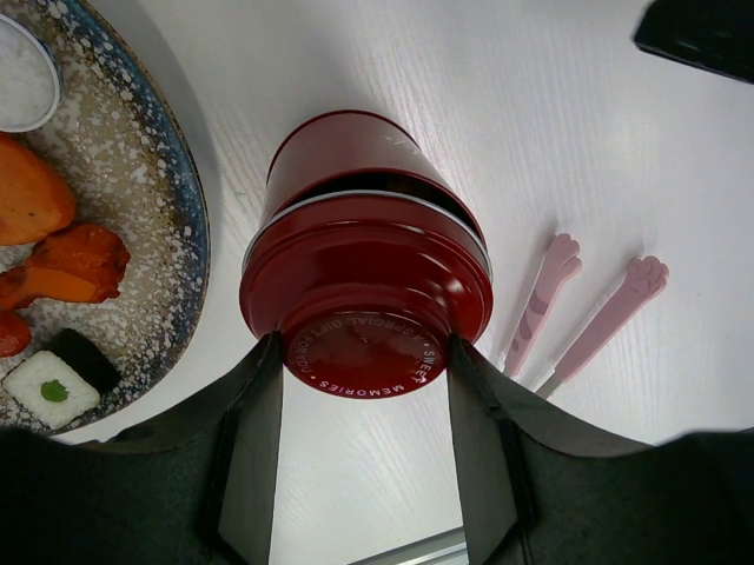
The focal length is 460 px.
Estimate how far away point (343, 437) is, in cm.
33.4
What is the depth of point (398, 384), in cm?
15.3
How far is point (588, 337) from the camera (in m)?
0.302
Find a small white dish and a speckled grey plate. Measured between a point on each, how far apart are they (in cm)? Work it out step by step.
Small white dish: at (30, 77), depth ≈ 16.9 cm
Speckled grey plate: at (113, 140), depth ≈ 20.6 cm
Gap in the image plane ≈ 1.5 cm
Depth gap = 20.6 − 16.9 = 3.7 cm
Straight-line distance = √(gap in the image plane² + depth gap²) = √(1.5² + 3.7²) = 4.0 cm
